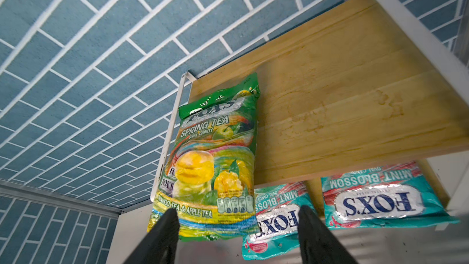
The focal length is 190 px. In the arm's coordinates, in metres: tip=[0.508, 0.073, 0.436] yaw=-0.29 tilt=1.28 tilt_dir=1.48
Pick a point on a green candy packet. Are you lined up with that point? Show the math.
Green candy packet: pixel (216, 158)
Spot straight below the gripper: (296, 247)
Offset right in the picture ≈ -0.052 m
Offset up in the picture ≈ 0.070 m
Picture right, in the arm's axes = (cos(yaw), sin(yaw)) = (cos(-0.29), sin(-0.29)) = (0.958, -0.286)
Picture up, in the arm's axes = (-sin(yaw), cos(yaw)) = (0.286, 0.958)
Move = offset right × picture right + offset up × picture up = -0.052 × (0.958, -0.286) + 0.070 × (0.286, 0.958) = (-0.030, 0.082) m
Goal = tip + move = (0.508, 0.073) + (-0.030, 0.082) = (0.478, 0.155) m
Distance to move = √((-0.030)² + 0.082²) = 0.087 m
Lined up (within 0.02 m)? 0.087 ≥ 0.02, so no
